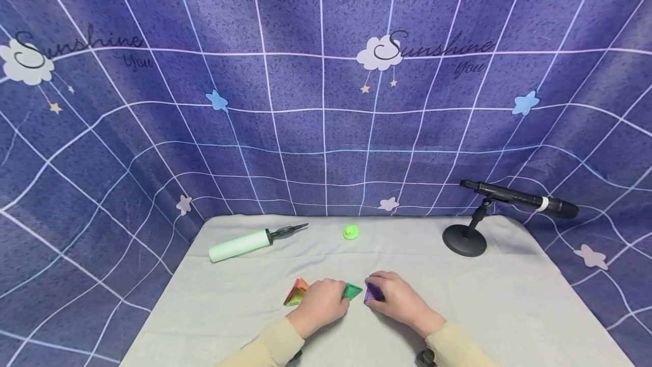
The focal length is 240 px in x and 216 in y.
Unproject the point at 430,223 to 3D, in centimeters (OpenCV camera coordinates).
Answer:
(30.8, 13.9, 75.9)

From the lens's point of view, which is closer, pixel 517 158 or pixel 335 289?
pixel 335 289

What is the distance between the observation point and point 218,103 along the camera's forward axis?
0.50 meters

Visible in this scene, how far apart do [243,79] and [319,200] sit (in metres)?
0.39

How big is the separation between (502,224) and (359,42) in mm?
716

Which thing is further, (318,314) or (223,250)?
(223,250)

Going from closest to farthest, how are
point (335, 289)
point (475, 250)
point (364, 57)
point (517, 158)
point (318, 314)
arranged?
point (364, 57), point (318, 314), point (335, 289), point (517, 158), point (475, 250)

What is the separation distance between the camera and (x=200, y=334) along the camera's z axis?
0.53 metres

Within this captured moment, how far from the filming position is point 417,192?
0.67 metres

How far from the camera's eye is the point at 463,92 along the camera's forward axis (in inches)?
19.20

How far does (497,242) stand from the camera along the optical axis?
0.69 metres

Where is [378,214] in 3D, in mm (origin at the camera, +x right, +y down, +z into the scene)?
(145, 108, 766)

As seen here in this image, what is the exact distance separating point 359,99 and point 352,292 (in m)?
0.47

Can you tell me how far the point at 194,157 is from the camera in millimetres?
628

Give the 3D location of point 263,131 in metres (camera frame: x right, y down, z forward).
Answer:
(-0.148, -0.123, 0.519)

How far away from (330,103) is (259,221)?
49.9 centimetres

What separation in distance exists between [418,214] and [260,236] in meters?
0.48

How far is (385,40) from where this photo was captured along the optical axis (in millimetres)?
393

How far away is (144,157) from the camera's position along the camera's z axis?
1.864 ft

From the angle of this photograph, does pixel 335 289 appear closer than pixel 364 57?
No

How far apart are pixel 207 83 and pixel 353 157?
0.35 meters

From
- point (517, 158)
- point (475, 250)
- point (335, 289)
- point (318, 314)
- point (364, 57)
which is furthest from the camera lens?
point (475, 250)

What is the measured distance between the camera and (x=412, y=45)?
403 mm
